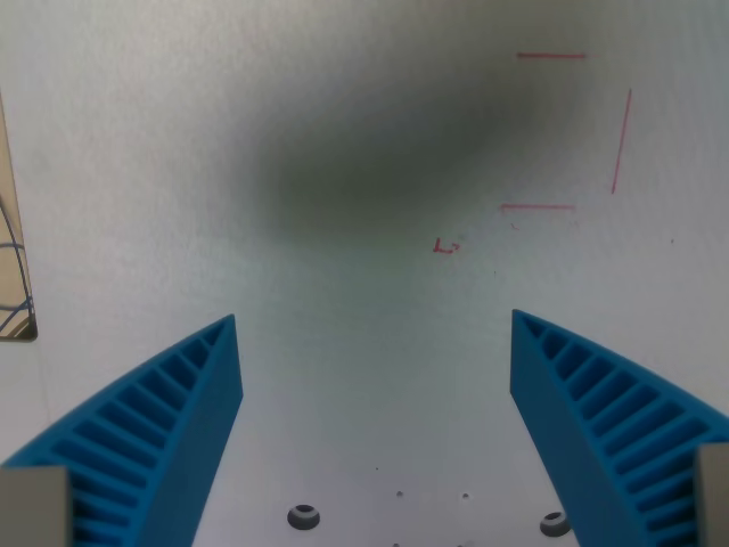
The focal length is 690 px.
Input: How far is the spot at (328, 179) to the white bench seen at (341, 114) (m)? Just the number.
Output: 0.029
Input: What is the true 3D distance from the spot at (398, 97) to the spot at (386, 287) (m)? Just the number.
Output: 0.089
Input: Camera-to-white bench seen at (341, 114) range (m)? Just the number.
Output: 0.294
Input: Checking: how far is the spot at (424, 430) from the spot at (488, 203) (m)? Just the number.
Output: 0.126
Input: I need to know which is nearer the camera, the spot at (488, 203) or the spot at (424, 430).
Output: spot at (488, 203)
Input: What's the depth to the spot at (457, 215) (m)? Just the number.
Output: 0.314
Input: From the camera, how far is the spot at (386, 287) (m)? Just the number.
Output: 0.328
